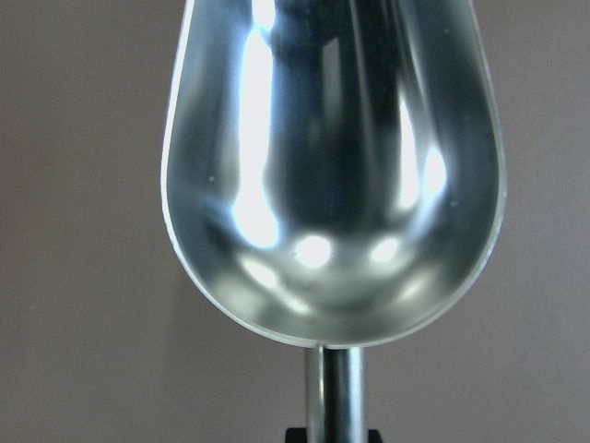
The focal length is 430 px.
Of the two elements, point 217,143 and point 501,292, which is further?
point 501,292

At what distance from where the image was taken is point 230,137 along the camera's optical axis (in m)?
0.14

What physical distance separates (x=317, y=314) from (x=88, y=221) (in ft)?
0.68

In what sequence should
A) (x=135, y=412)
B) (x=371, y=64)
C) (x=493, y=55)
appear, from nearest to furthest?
(x=371, y=64)
(x=493, y=55)
(x=135, y=412)

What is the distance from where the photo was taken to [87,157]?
0.28 meters

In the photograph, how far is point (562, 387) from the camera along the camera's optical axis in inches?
10.27

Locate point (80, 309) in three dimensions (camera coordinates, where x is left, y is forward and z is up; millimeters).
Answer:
(141, 279, -59)

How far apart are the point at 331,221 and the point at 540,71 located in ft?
0.66

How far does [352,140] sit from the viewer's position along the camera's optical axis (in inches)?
5.38

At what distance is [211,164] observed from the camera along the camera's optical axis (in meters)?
0.14

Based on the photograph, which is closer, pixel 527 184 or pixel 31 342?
pixel 527 184

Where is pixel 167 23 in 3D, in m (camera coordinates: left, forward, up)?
(0.081, 0.268, 0.124)

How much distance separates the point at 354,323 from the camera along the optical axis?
125 millimetres

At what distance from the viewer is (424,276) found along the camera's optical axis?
134 mm

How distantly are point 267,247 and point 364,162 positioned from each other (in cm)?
4.1

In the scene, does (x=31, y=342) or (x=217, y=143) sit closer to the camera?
(x=217, y=143)

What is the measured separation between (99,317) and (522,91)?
0.30 metres

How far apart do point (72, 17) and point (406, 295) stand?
0.896 feet

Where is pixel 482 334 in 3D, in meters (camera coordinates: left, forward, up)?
(-0.115, 0.263, -0.071)

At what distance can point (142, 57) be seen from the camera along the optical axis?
270 millimetres

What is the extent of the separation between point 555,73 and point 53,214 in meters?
0.33

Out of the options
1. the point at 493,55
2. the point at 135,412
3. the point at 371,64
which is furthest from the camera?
the point at 135,412

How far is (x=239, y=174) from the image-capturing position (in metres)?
0.14
